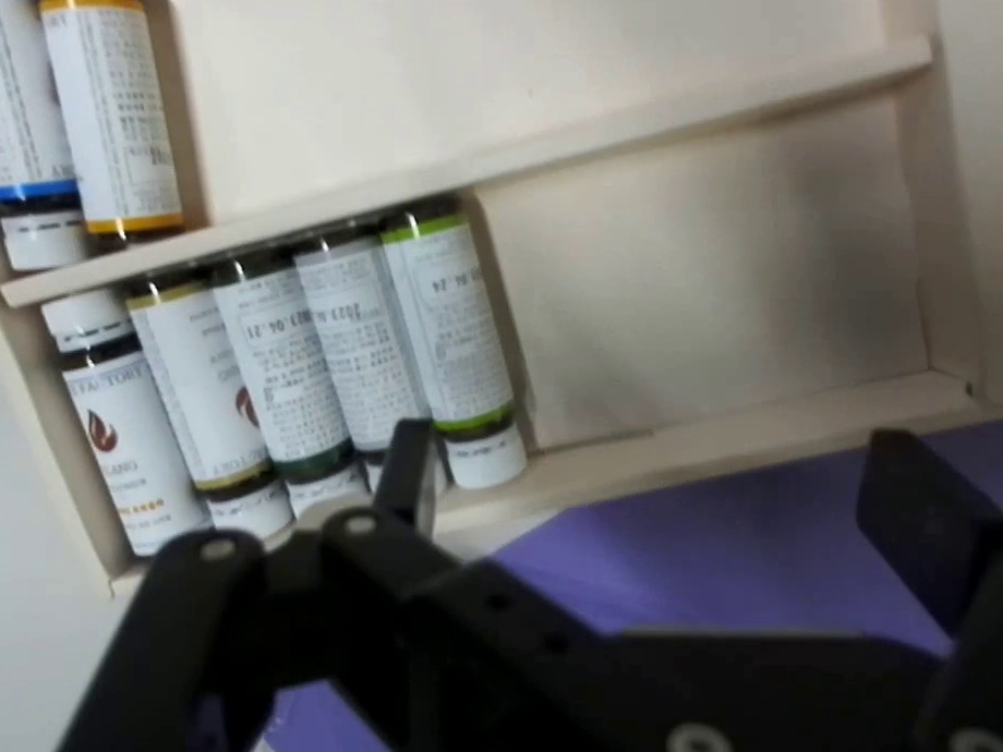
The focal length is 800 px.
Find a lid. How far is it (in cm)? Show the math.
Location: (85, 317)
Endpoints: (49, 331), (125, 306)
Size in the image = √((125 - 49)² + (331 - 306)²) = 80 px
Actual size ≈ 2.1 cm
Distance from the camera = focal length × actual size / size in the image = 800 × 2.1 / 80 = 21.0 cm
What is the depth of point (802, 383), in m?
0.237
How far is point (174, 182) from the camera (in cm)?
21.9
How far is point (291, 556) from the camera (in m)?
0.116
